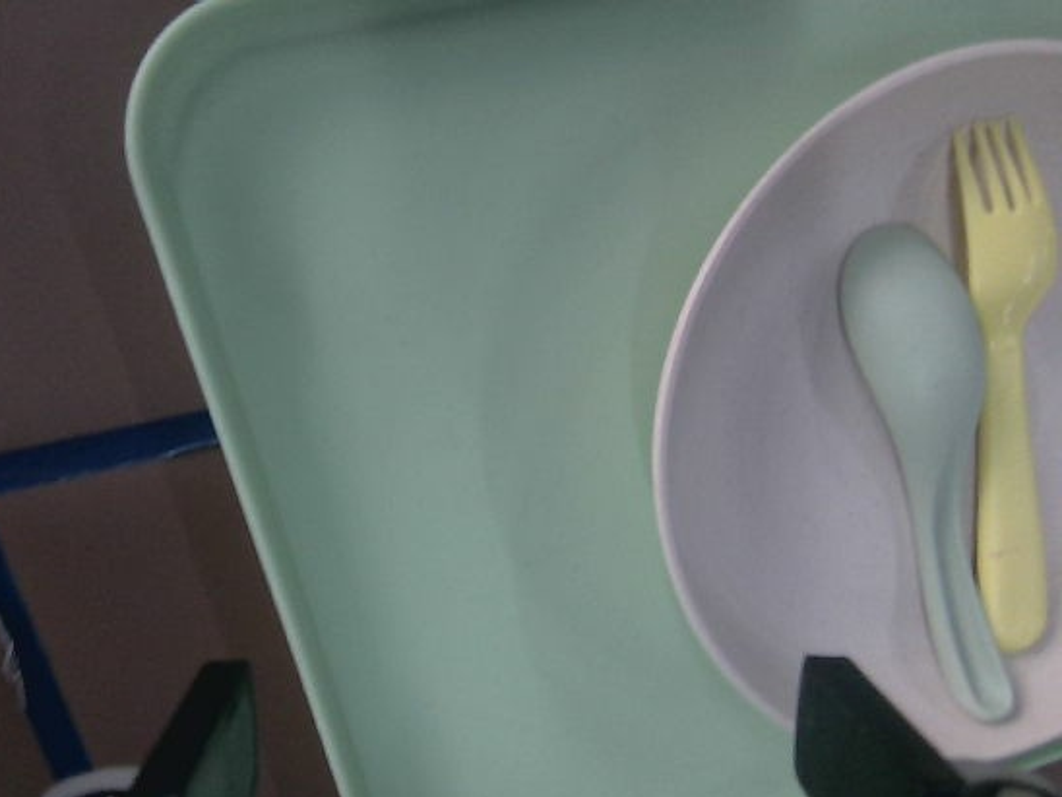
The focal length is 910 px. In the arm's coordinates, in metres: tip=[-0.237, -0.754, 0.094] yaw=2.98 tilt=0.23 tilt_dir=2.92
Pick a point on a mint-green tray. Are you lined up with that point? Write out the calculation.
Mint-green tray: at (435, 222)
Spot straight below the gripper: (438, 545)
Error right in the image ~ 0.001 m
Error up in the image ~ 0.081 m
Image right, in the arm's axes = (cos(yaw), sin(yaw)) = (cos(2.98), sin(2.98)) = (-0.987, 0.161)
Image up, in the arm's axes = (-sin(yaw), cos(yaw)) = (-0.161, -0.987)
Move = error right * image right + error up * image up = 0.001 * (-0.987, 0.161) + 0.081 * (-0.161, -0.987) = (-0.014, -0.080) m
New position = tip + move = (-0.237, -0.754) + (-0.014, -0.080) = (-0.251, -0.834) m
Length of the move = sqrt((-0.014)**2 + (-0.080)**2) = 0.081 m
Lined up (within 0.02 m)? 0.081 >= 0.02, so no
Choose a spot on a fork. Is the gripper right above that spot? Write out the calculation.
Fork: at (1008, 218)
Spot straight below the gripper: (438, 545)
Error right in the image ~ 0.147 m
Error up in the image ~ 0.081 m
Image right, in the arm's axes = (cos(yaw), sin(yaw)) = (cos(2.98), sin(2.98)) = (-0.987, 0.161)
Image up, in the arm's axes = (-sin(yaw), cos(yaw)) = (-0.161, -0.987)
Move = error right * image right + error up * image up = 0.147 * (-0.987, 0.161) + 0.081 * (-0.161, -0.987) = (-0.158, -0.056) m
New position = tip + move = (-0.237, -0.754) + (-0.158, -0.056) = (-0.395, -0.810) m
Length of the move = sqrt((-0.158)**2 + (-0.056)**2) = 0.168 m
Lined up (within 0.02 m)? 0.168 >= 0.02, so no
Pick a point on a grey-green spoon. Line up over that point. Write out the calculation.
Grey-green spoon: at (909, 318)
Spot straight below the gripper: (438, 545)
Error right in the image ~ 0.120 m
Error up in the image ~ 0.056 m
Image right, in the arm's axes = (cos(yaw), sin(yaw)) = (cos(2.98), sin(2.98)) = (-0.987, 0.161)
Image up, in the arm's axes = (-sin(yaw), cos(yaw)) = (-0.161, -0.987)
Move = error right * image right + error up * image up = 0.120 * (-0.987, 0.161) + 0.056 * (-0.161, -0.987) = (-0.127, -0.036) m
New position = tip + move = (-0.237, -0.754) + (-0.127, -0.036) = (-0.364, -0.790) m
Length of the move = sqrt((-0.127)**2 + (-0.036)**2) = 0.132 m
Lined up already (within 0.02 m)? 0.132 >= 0.02, so no
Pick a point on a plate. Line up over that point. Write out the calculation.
Plate: at (780, 489)
Spot straight below the gripper: (438, 545)
Error right in the image ~ 0.095 m
Error up in the image ~ 0.010 m
Image right, in the arm's axes = (cos(yaw), sin(yaw)) = (cos(2.98), sin(2.98)) = (-0.987, 0.161)
Image up, in the arm's axes = (-sin(yaw), cos(yaw)) = (-0.161, -0.987)
Move = error right * image right + error up * image up = 0.095 * (-0.987, 0.161) + 0.010 * (-0.161, -0.987) = (-0.095, 0.005) m
New position = tip + move = (-0.237, -0.754) + (-0.095, 0.005) = (-0.332, -0.749) m
Length of the move = sqrt((-0.095)**2 + 0.005**2) = 0.095 m
Lined up already (within 0.02 m)? 0.095 >= 0.02, so no
